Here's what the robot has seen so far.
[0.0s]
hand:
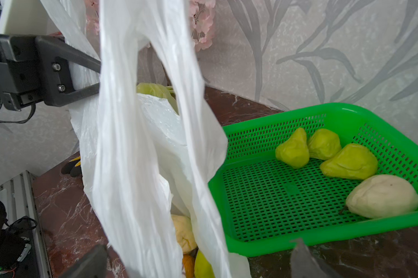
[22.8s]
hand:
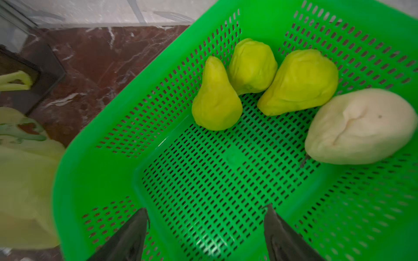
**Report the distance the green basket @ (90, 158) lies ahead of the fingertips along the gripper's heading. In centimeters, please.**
8.7

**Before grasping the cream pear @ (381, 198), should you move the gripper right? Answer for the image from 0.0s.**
Yes.

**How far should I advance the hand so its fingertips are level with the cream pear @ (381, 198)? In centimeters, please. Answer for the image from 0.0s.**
17.4

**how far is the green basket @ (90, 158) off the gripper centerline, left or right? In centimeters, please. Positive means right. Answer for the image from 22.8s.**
-14.4

